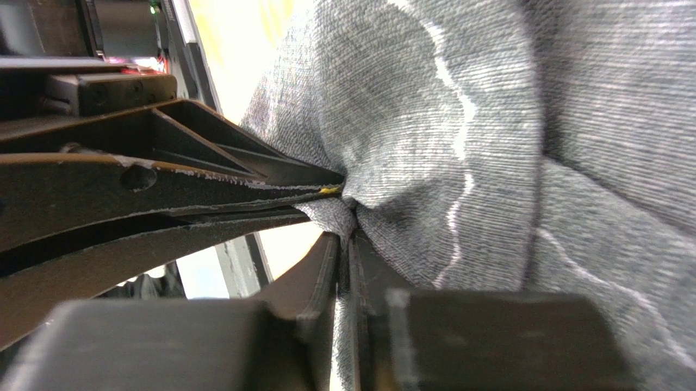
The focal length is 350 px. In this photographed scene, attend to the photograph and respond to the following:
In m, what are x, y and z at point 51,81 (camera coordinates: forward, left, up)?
(0.108, 0.091, 0.035)

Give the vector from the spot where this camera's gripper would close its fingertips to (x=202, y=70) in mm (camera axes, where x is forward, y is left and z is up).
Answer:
(190, 137, 138)

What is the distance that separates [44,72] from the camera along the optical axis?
107 millimetres

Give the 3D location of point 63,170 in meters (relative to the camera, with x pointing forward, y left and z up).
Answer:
(0.085, 0.068, 0.006)

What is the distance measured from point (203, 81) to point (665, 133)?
1.151 ft

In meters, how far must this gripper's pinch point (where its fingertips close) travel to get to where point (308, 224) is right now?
0.067

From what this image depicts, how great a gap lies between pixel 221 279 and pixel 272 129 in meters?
0.319

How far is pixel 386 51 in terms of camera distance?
0.110m

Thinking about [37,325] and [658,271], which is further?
[658,271]

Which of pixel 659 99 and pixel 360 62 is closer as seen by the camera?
pixel 659 99

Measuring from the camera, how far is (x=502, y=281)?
0.328 feet

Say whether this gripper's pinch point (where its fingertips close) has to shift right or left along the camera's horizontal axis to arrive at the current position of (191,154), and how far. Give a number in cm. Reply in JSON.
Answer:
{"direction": "left", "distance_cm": 5.8}

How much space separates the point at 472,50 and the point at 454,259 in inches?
2.38

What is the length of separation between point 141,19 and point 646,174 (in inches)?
16.68

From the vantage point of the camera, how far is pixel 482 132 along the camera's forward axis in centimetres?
9.4

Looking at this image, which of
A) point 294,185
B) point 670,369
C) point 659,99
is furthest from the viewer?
point 294,185

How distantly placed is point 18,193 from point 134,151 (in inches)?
1.96

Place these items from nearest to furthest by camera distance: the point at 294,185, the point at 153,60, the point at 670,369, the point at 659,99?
the point at 670,369, the point at 659,99, the point at 294,185, the point at 153,60

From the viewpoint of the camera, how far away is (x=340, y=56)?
120mm

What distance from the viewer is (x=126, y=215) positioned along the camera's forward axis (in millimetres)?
102

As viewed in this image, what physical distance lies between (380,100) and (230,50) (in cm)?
18.1

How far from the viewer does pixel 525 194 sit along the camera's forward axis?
8.8 cm

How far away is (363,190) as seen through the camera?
0.129 meters

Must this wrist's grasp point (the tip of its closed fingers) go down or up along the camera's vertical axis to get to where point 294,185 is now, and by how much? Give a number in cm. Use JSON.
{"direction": "up", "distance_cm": 2.1}

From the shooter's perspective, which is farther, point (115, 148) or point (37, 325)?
point (115, 148)

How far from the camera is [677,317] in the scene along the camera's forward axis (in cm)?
7.4

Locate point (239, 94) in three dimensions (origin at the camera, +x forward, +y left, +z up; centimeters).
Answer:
(26.1, 7.8, 7.4)
